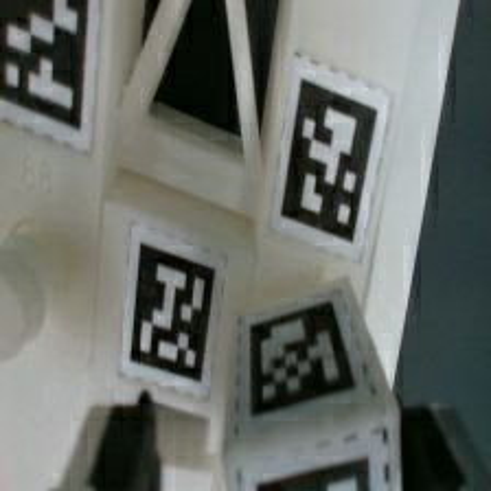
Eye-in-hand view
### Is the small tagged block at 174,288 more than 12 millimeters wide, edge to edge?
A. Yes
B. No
A. Yes

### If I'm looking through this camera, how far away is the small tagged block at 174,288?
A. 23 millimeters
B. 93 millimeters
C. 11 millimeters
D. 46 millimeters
B. 93 millimeters

